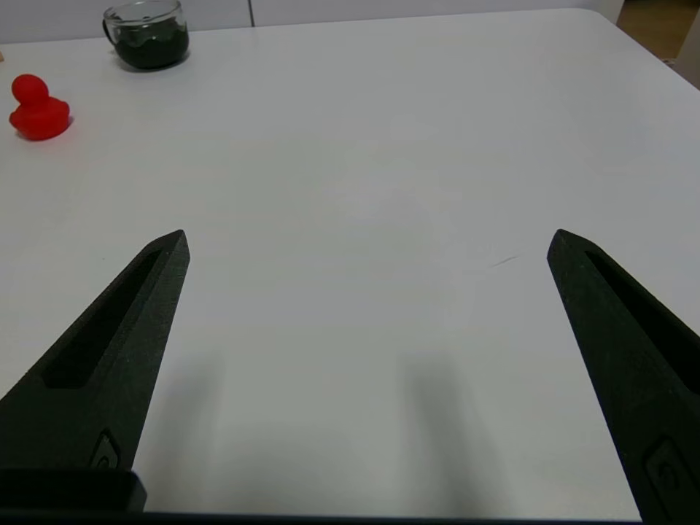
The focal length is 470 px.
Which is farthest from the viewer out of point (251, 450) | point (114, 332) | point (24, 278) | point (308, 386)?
point (24, 278)

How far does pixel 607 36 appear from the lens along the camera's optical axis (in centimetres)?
50.6

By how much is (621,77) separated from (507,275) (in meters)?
0.292

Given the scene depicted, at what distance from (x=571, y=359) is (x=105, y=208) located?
296 millimetres

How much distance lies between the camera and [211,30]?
22.37 inches

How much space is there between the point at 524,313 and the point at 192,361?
165 millimetres

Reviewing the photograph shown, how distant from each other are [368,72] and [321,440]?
37.2 centimetres

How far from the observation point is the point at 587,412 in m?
0.202

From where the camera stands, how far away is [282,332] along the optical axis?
0.235 meters

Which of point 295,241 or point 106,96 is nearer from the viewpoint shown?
point 295,241

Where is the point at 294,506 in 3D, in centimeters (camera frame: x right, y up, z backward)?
(-2.1, -9.2, -17.6)

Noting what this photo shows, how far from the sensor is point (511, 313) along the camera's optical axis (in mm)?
241

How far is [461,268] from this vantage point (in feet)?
0.870

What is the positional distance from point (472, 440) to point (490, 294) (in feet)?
0.270

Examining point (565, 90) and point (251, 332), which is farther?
point (565, 90)

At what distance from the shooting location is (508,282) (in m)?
0.256

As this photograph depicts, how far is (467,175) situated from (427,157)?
0.034 metres

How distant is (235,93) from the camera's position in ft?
1.431

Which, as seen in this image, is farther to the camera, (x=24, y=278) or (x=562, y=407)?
(x=24, y=278)

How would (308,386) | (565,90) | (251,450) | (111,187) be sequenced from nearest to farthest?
(251,450), (308,386), (111,187), (565,90)

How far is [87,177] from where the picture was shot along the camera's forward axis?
342 mm

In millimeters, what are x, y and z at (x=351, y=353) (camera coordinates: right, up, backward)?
(0, -43, -226)

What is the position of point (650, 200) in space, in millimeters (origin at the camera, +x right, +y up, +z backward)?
(188, 38, -304)
